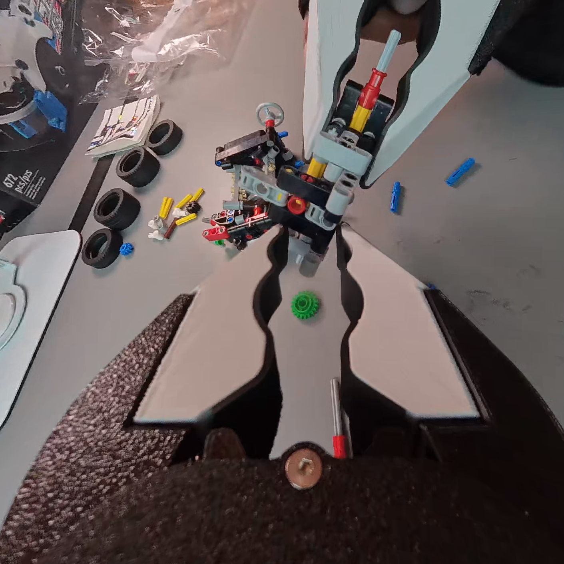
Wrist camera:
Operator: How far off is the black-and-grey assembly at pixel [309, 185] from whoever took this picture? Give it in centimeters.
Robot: 12.6 cm
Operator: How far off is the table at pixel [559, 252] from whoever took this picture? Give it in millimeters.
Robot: 169 mm
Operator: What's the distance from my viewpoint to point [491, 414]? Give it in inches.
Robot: 2.4 in
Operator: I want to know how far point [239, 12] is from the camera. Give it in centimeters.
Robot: 42.3 cm
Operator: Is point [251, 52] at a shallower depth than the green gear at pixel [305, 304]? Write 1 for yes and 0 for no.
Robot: 0
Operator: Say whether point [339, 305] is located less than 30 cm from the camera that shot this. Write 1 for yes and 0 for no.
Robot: 1
